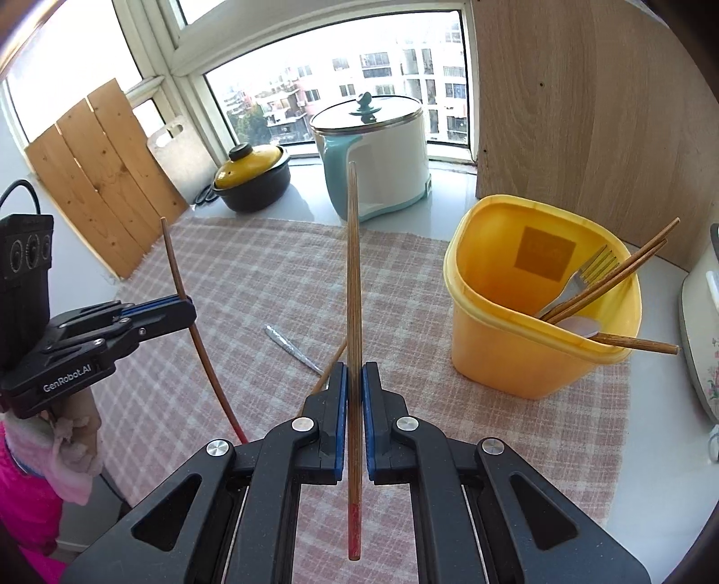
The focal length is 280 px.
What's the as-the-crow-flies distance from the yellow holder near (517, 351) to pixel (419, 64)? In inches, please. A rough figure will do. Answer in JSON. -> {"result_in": 20}
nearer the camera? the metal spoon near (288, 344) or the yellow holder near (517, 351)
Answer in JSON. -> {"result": "yellow holder"}
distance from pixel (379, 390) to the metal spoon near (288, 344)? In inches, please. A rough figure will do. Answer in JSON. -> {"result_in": 9}
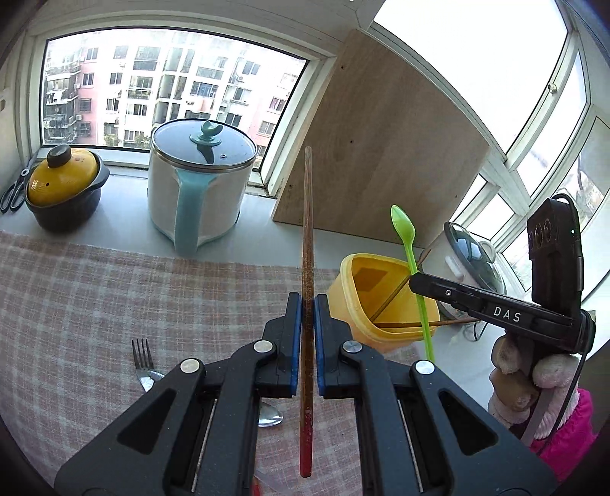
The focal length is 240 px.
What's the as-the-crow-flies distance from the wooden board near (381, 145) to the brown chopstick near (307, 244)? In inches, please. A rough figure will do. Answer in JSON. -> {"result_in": 15}
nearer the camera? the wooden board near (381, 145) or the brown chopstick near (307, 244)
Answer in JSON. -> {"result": "brown chopstick"}
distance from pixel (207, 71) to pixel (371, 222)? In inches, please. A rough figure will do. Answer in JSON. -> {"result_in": 20}
